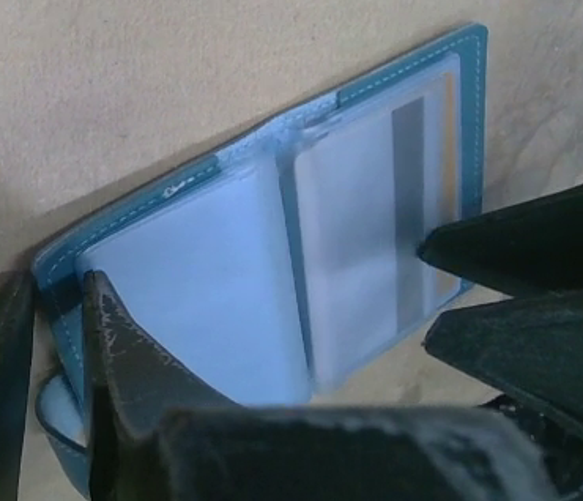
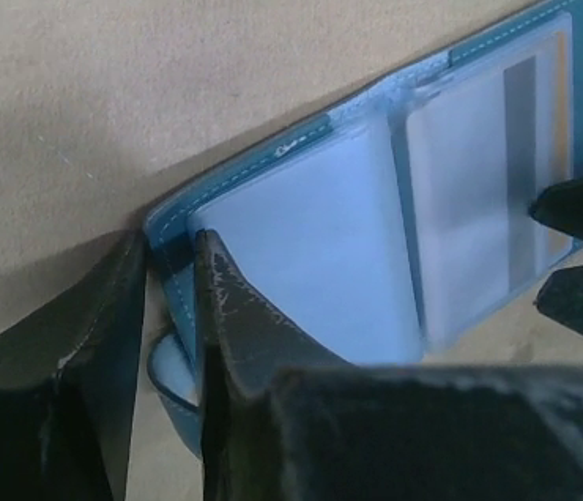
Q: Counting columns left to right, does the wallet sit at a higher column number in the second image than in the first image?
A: Yes.
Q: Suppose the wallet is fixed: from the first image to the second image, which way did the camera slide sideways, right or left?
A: Left.
